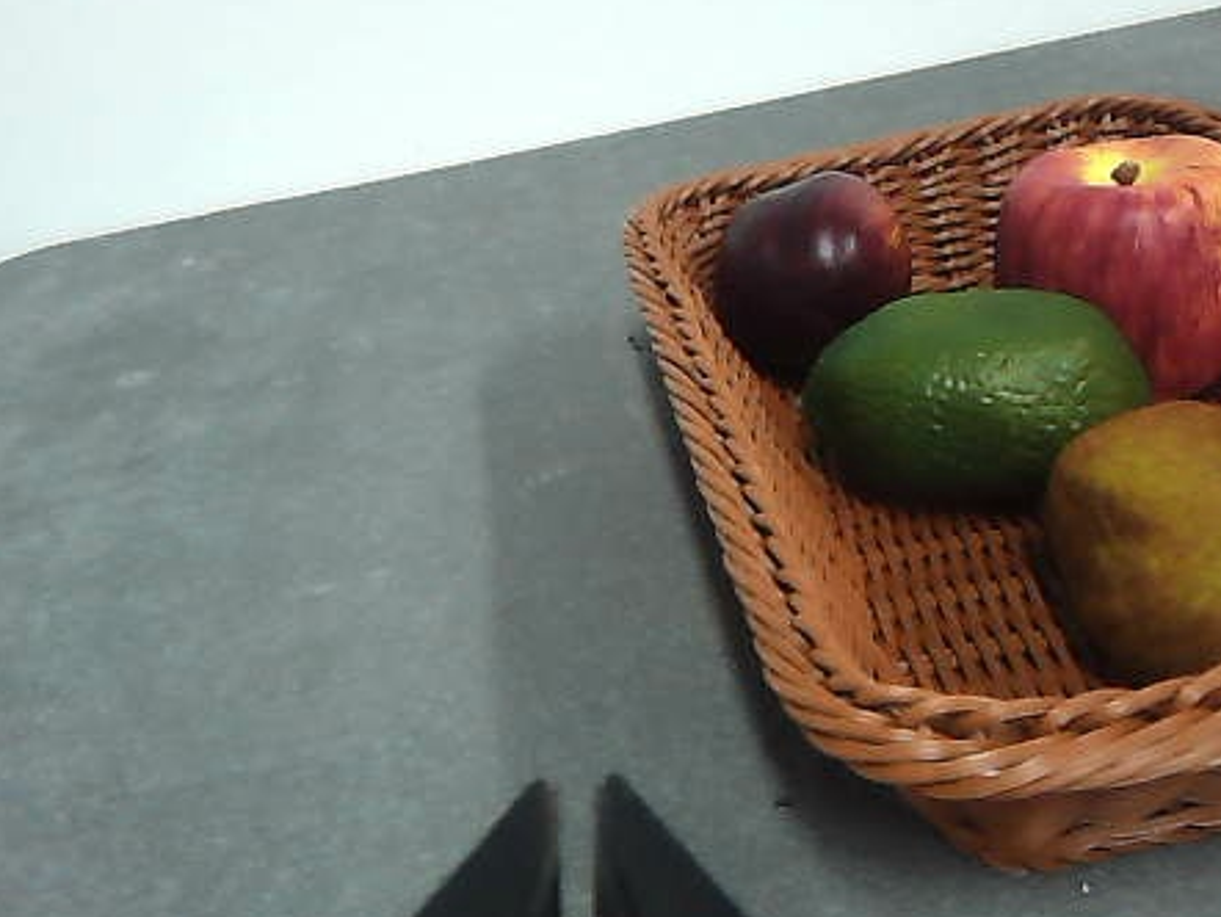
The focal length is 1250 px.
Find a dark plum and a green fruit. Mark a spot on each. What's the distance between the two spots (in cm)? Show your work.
Dark plum: pixel (808, 266), depth ≈ 37.9 cm
Green fruit: pixel (973, 390), depth ≈ 30.7 cm
Offset across the image ≈ 5.2 cm
Depth offset = 37.9 − 30.7 = 7.2 cm
Total distance = √(offset across the image² + depth offset²) = √(5.2² + 7.2²) = 8.9 cm
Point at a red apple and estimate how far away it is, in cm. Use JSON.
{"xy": [1139, 238], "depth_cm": 32.6}
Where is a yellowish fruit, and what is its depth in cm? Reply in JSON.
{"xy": [1208, 539], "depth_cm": 24.6}
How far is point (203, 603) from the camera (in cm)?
38.1
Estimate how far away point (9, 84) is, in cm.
66.2
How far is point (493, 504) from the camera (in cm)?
40.1
